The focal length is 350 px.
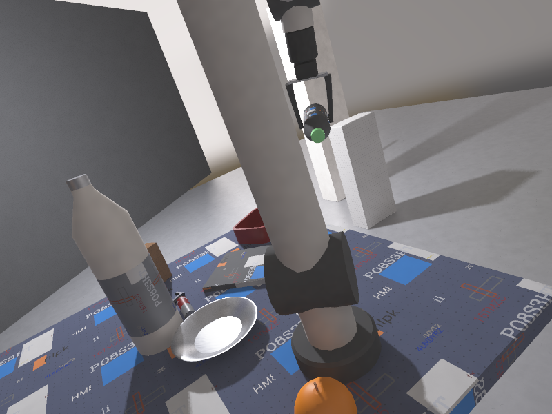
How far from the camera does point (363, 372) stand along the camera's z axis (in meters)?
0.413

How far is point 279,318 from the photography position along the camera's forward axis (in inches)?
22.50

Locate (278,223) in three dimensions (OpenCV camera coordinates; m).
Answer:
(0.003, 0.018, 0.367)

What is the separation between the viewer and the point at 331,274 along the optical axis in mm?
377

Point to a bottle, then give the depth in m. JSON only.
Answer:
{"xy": [123, 268], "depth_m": 0.541}

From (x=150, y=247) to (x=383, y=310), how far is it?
0.545 m

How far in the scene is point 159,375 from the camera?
0.539 m

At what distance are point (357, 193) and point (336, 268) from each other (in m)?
1.869

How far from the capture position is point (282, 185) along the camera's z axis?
0.348m

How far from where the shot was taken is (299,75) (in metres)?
0.750

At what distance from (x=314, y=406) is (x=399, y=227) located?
77.26 inches

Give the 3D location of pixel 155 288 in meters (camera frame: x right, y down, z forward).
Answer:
(-0.199, 0.135, 0.579)

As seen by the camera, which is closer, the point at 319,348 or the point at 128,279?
the point at 319,348

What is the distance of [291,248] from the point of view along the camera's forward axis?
377 mm

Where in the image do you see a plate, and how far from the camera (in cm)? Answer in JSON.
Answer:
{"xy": [214, 328], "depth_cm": 59.6}

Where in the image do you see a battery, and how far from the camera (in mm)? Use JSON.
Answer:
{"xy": [185, 306], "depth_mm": 660}

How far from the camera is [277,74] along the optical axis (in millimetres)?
331

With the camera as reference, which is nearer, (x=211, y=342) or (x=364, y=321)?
(x=364, y=321)

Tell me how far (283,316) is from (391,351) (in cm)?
18.9

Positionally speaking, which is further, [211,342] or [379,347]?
[211,342]
